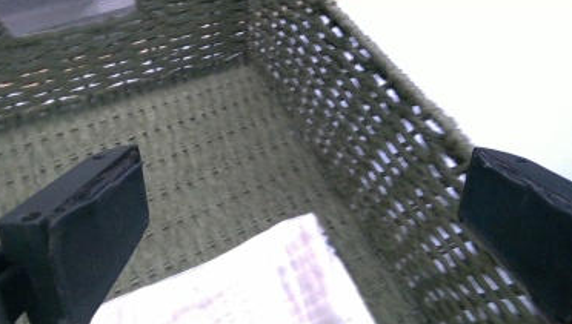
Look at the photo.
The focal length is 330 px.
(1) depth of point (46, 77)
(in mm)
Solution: About 237 mm.
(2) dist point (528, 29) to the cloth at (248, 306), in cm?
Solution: About 44.4 cm.
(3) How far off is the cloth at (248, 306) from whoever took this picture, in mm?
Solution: About 167 mm.
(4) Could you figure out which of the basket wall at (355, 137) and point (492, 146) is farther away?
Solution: Point (492, 146).
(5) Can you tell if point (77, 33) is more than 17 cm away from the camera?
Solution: Yes.
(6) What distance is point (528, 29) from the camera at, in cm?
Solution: About 39.6 cm.
